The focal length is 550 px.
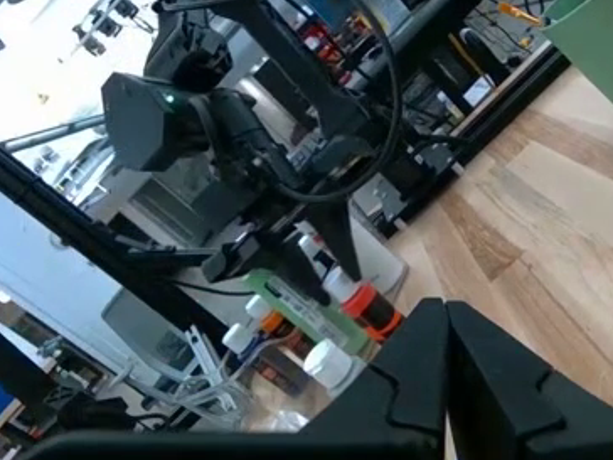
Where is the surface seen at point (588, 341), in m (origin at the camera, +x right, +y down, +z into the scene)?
(0.173, 0.069, 0.315)

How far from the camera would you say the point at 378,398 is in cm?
6.6

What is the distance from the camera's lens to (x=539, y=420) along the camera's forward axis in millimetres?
58

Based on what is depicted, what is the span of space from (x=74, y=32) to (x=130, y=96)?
15.459 ft

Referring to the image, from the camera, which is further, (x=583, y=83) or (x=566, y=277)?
(x=583, y=83)

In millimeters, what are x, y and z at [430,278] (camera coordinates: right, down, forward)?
(128, 50, 556)

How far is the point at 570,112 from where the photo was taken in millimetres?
571

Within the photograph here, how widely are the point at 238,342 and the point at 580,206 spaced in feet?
1.334

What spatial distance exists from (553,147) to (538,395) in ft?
1.776

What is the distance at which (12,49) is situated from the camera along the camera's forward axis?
454.3 cm

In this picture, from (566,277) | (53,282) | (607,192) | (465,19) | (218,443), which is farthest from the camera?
(53,282)

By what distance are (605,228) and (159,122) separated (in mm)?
336

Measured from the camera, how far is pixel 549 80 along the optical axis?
2.246 ft

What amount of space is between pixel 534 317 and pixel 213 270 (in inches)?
10.68

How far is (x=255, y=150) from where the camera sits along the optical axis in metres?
0.474

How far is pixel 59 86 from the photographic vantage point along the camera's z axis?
15.337ft

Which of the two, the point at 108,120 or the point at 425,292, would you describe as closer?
the point at 108,120

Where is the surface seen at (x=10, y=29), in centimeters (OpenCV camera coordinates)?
(-217.7, -150.2, 449.8)

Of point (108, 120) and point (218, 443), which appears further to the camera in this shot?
point (108, 120)

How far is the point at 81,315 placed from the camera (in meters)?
3.826

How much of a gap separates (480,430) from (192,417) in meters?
0.849

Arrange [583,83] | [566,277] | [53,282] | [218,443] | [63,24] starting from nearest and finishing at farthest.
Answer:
[218,443], [566,277], [583,83], [53,282], [63,24]

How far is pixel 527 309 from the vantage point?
1.271ft
